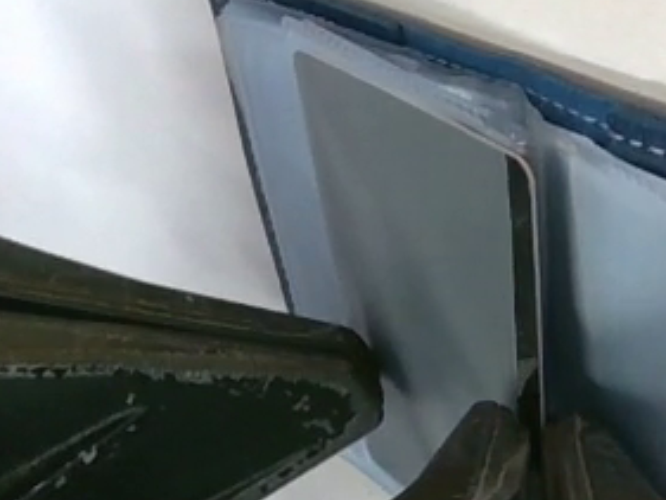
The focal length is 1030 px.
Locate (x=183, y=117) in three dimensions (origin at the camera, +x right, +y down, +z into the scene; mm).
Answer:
(-34, -32, 260)

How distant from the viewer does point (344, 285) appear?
0.19 meters

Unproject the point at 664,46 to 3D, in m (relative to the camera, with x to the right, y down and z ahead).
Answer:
(0.037, -0.023, 0.111)

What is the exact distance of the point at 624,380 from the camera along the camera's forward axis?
13.2cm

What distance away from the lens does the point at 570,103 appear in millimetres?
126

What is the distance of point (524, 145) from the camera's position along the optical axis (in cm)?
13.4

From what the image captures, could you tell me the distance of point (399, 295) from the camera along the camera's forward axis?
17.5cm

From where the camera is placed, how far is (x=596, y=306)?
133 millimetres

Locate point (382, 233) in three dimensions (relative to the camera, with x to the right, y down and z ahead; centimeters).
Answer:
(0.9, -0.3, 17.3)

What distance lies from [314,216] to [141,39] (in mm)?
93

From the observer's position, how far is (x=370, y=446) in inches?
8.30

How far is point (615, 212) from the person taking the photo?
4.86 inches

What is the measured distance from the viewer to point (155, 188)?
0.30 meters
